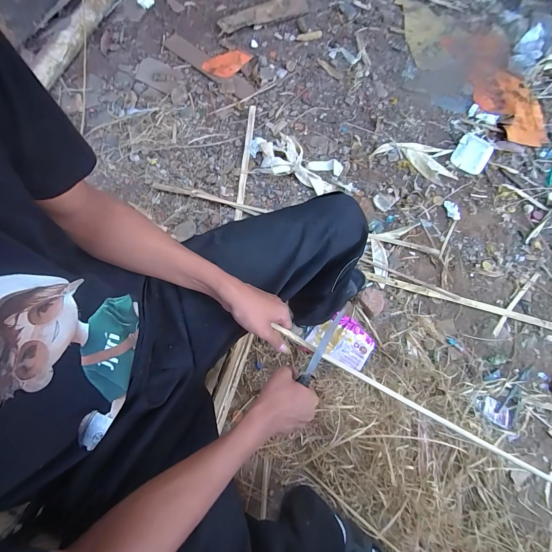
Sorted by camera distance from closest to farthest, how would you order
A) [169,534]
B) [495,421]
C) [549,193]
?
[169,534]
[495,421]
[549,193]

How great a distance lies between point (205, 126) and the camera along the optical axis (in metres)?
1.121

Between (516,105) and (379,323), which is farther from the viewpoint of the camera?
(516,105)

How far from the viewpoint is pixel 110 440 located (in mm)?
328

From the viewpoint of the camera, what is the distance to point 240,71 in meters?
1.218

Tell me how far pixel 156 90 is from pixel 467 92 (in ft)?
4.231

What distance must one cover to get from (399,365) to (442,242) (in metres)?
0.464

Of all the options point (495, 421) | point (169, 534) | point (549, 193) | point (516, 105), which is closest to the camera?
point (169, 534)

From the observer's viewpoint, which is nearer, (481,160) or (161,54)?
(481,160)

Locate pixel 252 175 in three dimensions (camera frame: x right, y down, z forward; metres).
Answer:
(-0.084, -0.362, 1.037)

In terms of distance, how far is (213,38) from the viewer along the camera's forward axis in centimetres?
127.6

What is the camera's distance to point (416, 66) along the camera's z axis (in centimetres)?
128.8

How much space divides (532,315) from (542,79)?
3.500ft

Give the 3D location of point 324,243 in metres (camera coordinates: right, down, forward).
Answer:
(0.073, -0.049, 0.435)

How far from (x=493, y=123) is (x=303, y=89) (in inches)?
30.69

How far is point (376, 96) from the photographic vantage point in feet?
3.993

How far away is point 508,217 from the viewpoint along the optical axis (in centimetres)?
101.9

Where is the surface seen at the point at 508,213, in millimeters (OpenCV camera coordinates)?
(829, -224, 1022)

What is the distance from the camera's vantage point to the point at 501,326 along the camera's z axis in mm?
886

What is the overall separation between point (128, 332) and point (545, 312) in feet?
3.894

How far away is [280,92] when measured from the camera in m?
1.201

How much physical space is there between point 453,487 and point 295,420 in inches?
23.92
